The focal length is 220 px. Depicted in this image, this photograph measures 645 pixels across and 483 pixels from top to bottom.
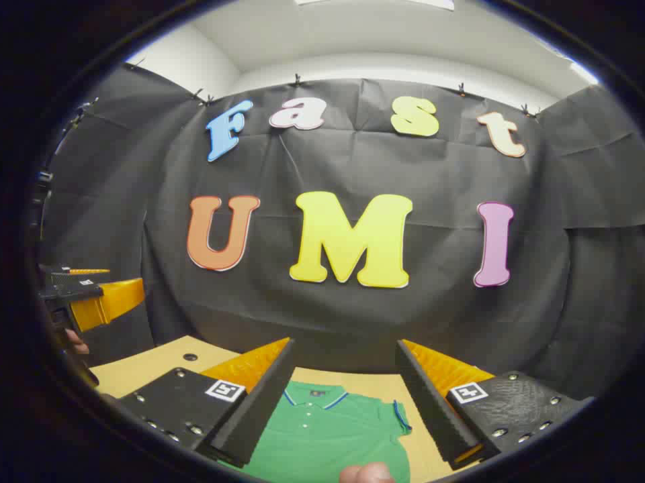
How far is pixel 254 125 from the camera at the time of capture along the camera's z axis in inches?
29.73

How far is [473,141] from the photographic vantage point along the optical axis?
2.040 feet

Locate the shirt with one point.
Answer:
[326, 436]

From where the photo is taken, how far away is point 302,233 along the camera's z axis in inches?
25.96

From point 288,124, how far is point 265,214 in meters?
0.438

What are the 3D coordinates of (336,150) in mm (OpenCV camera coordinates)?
(43, -364, 696)

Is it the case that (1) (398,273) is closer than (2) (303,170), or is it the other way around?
(1) (398,273)

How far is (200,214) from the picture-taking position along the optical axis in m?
0.727

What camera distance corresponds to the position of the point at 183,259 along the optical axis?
2.329 ft

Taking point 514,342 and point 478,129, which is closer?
point 514,342

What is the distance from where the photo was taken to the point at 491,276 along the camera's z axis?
0.520 meters

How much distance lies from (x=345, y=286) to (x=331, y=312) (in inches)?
3.84

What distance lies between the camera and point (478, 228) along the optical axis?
0.555 metres

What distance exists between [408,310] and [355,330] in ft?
0.570

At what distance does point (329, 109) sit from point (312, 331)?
94.6 centimetres

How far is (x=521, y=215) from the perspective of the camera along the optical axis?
51.9 centimetres

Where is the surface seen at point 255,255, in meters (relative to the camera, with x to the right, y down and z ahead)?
(-0.218, 0.052, 0.674)
